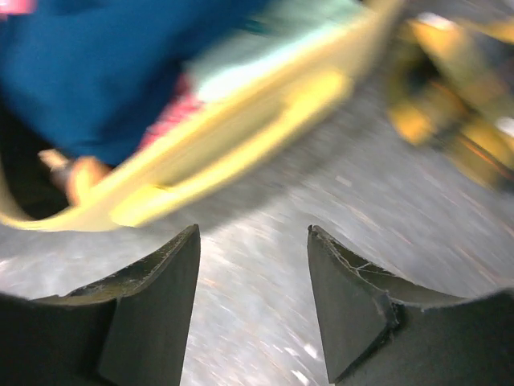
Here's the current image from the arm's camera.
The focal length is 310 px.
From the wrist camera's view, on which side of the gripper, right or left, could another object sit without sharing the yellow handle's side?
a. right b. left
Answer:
b. left
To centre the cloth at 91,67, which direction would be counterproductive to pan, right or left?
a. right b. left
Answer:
a. right
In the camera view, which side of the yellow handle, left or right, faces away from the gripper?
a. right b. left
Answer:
a. right
